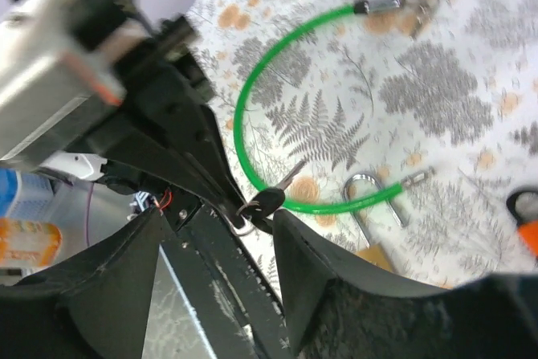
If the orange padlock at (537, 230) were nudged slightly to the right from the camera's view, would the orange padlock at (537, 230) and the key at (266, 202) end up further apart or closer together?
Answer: further apart
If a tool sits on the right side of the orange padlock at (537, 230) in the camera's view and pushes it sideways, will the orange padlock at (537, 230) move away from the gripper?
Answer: no
